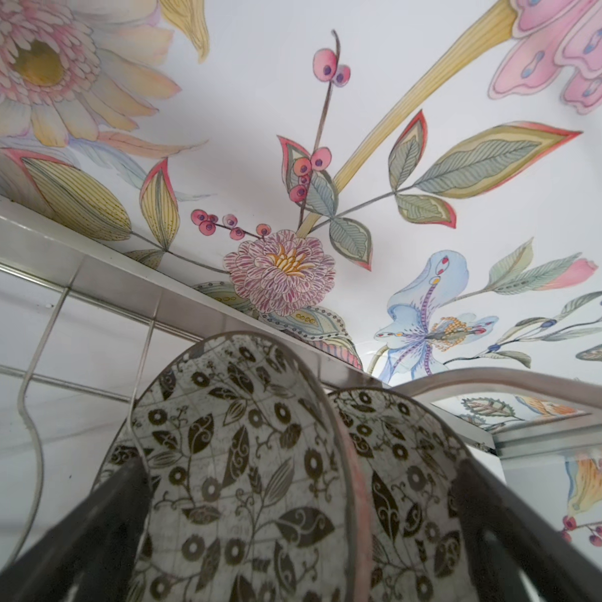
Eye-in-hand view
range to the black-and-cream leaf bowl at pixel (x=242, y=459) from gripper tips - 6.7 centimeters.
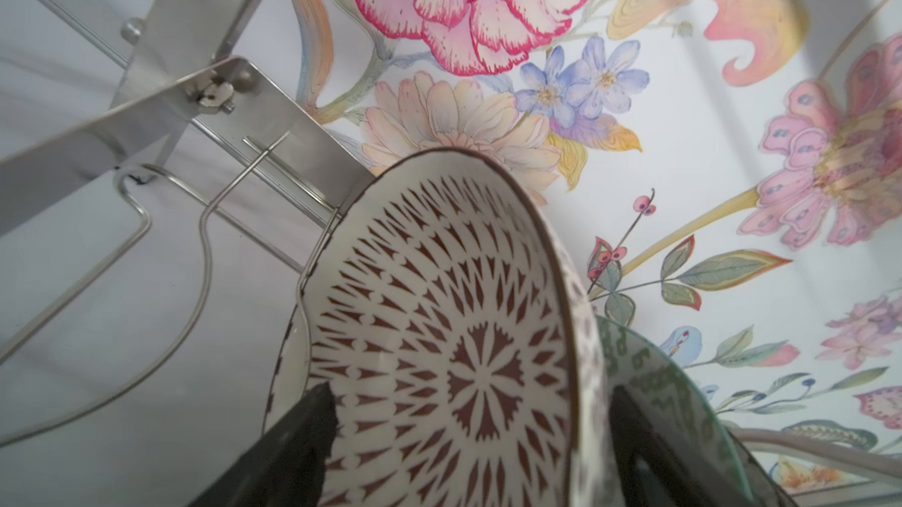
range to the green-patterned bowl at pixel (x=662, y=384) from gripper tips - 7.5 centimeters.
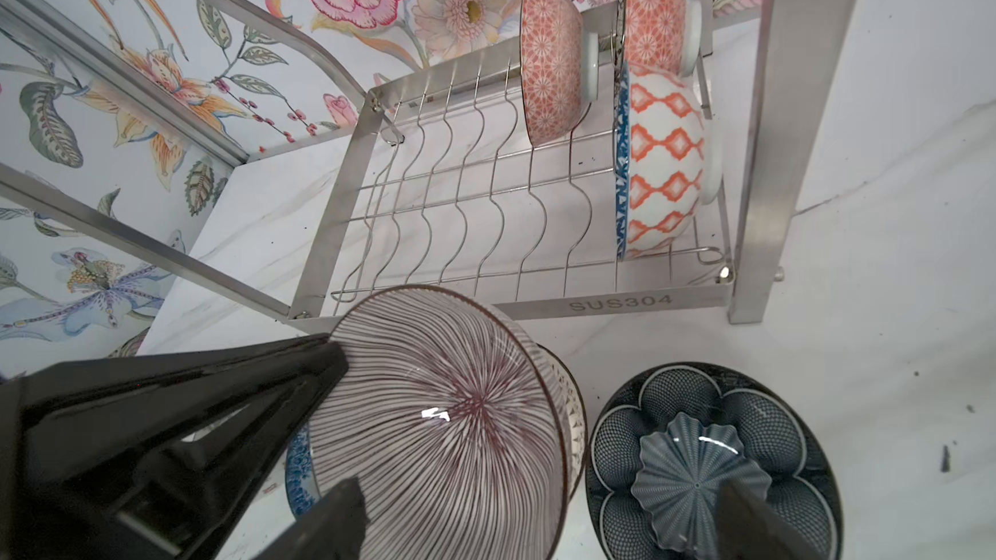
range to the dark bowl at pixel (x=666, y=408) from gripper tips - 16.2 centimeters.
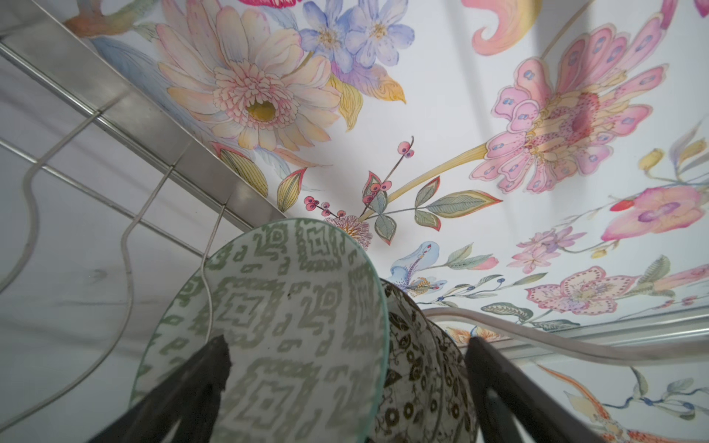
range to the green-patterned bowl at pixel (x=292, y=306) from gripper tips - 7.1 centimeters.
